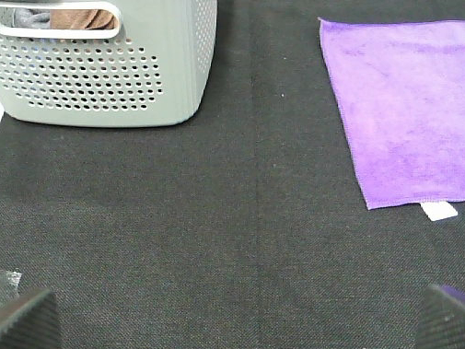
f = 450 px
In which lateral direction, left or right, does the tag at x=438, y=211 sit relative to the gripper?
right
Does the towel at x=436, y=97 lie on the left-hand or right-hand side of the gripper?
right
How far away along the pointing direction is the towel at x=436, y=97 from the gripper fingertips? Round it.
39 centimeters
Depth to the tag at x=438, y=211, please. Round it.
40 centimeters
